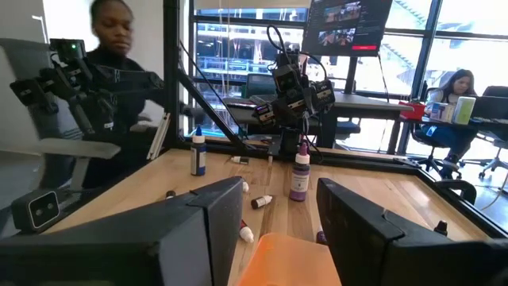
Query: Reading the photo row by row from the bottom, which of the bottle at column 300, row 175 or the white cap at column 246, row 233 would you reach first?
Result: The white cap.
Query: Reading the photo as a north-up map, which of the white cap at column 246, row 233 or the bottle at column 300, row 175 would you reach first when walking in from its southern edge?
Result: The white cap.
